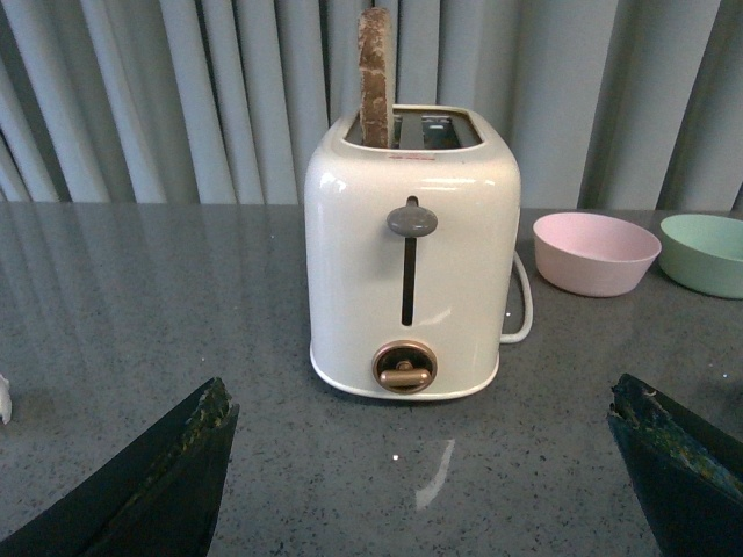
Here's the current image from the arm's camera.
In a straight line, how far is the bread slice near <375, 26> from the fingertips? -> About 0.254 m.
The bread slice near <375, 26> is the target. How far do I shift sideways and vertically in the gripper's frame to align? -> Move 0.006 m to the left and 0.066 m up.
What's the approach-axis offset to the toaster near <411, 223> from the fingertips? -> I'd say 0.122 m.
